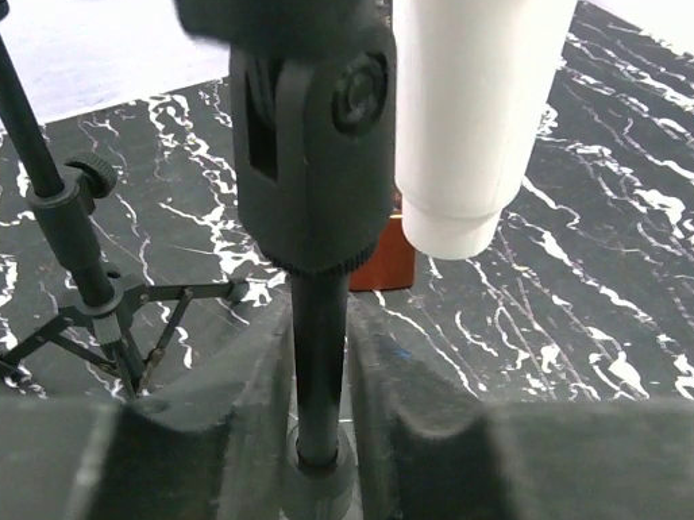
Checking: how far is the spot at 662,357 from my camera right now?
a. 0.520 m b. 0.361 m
b. 0.361 m
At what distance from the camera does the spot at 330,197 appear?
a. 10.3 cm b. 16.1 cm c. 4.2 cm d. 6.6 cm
d. 6.6 cm
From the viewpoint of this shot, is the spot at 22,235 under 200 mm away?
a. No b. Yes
a. No
